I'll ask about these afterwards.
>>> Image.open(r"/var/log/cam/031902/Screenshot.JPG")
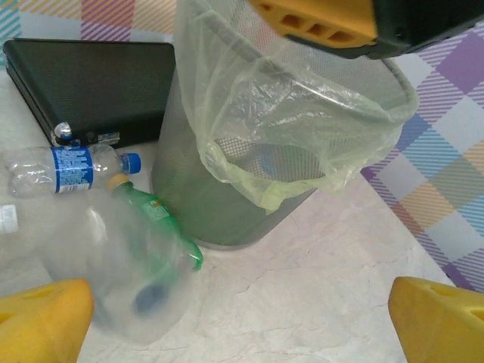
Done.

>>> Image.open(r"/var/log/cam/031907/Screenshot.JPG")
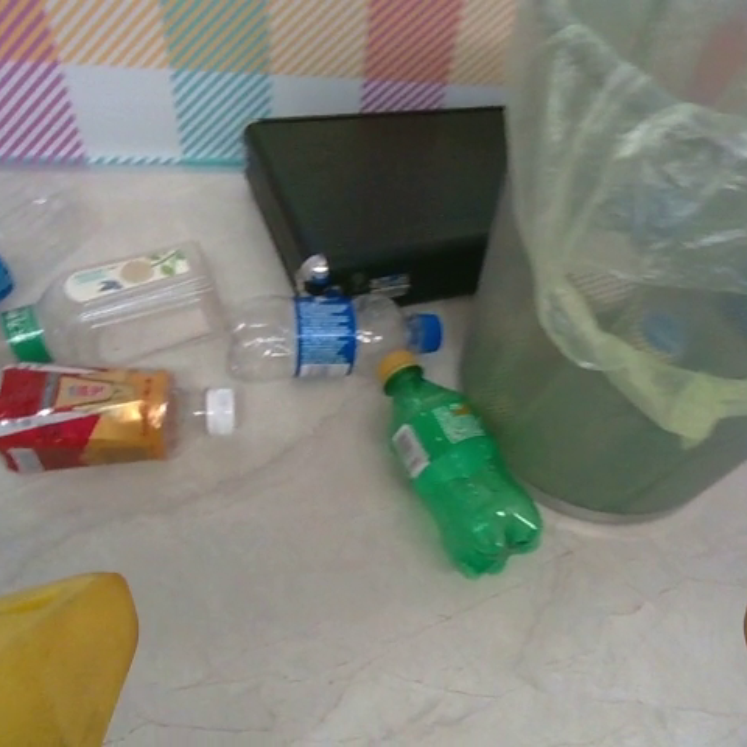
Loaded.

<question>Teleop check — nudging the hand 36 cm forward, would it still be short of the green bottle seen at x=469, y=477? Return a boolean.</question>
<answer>false</answer>
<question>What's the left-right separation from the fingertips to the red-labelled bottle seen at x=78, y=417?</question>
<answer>20.1 cm to the left or so.</answer>
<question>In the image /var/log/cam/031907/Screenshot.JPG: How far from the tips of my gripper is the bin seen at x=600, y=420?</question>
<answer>approx 25.7 cm</answer>
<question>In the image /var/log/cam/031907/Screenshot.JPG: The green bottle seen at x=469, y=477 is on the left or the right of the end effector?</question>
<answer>The answer is right.</answer>
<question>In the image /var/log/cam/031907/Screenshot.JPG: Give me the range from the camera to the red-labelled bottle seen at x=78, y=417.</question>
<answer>Somewhere near 34.3 cm.</answer>
